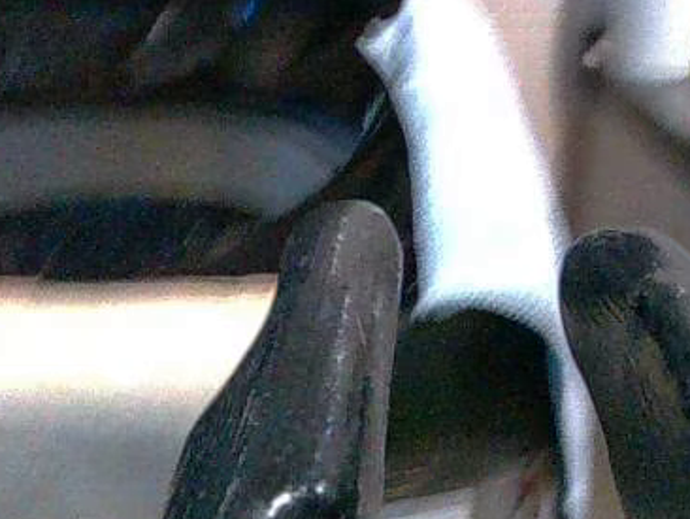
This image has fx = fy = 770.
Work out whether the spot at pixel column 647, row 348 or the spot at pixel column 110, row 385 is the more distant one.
spot at pixel column 110, row 385

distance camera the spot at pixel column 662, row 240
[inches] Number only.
3.4

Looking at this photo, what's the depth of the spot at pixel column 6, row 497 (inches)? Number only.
9.7

